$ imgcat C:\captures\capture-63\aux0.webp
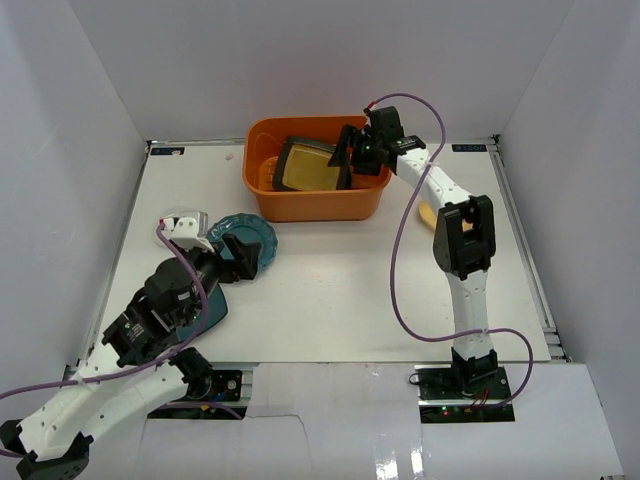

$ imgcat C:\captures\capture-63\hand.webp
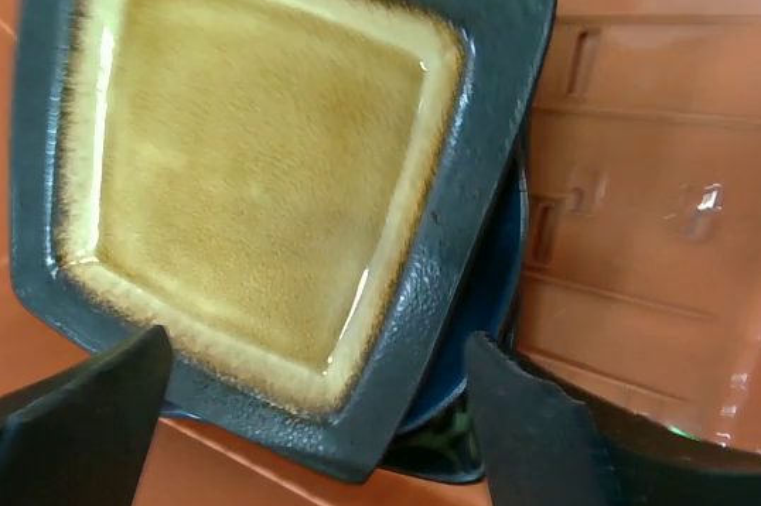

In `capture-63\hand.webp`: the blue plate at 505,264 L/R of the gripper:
right
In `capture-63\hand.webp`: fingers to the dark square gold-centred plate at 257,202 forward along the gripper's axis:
8 centimetres
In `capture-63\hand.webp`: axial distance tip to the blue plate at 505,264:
4 centimetres
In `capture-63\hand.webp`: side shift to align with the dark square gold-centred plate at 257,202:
left 3 centimetres
